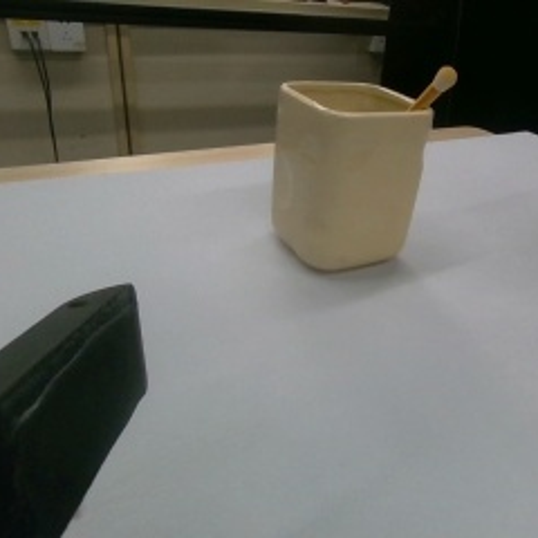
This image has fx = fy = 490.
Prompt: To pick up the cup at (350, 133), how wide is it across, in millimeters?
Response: 96 millimeters

